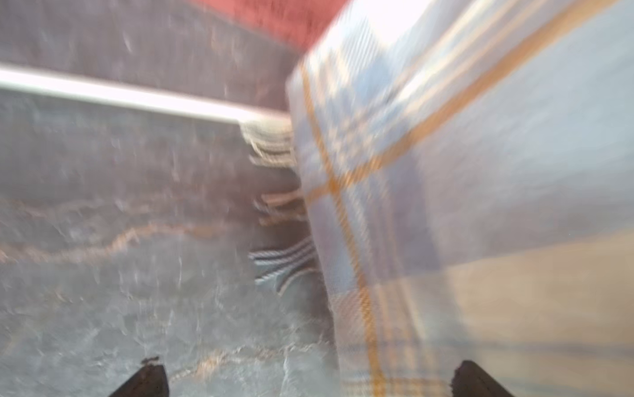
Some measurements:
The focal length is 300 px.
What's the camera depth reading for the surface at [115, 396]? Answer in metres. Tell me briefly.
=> The camera is 0.076 m from the surface at [115, 396].
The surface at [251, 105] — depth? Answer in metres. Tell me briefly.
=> About 0.332 m.
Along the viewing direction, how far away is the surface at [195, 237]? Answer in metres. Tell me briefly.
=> Estimated at 0.256 m.
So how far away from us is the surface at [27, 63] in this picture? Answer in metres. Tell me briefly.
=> It's 0.254 m away.
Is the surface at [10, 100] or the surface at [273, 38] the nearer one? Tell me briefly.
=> Going with the surface at [10, 100].
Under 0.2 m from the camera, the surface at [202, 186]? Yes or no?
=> No
